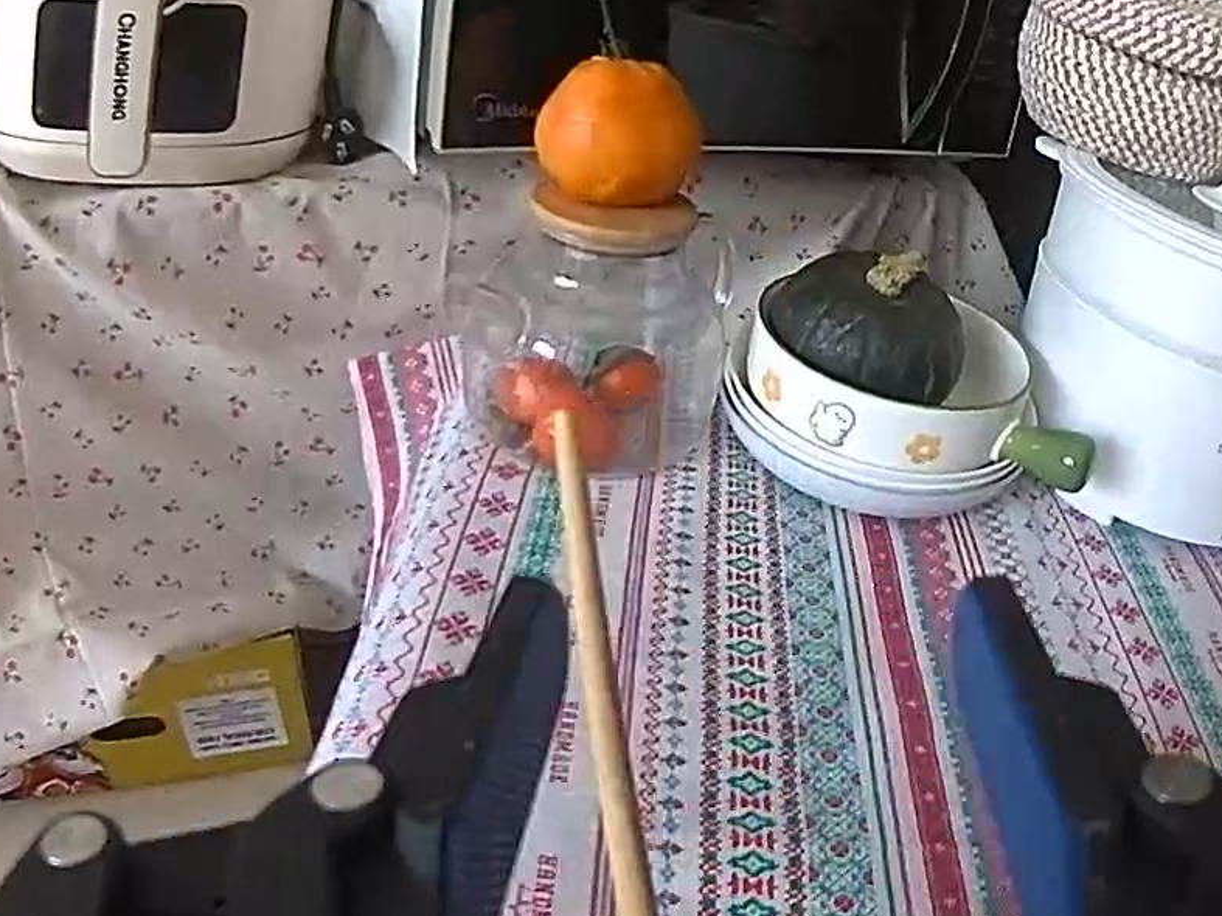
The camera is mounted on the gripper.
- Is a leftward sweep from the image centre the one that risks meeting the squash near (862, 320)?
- No.
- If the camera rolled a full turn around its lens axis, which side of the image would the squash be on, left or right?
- Right.
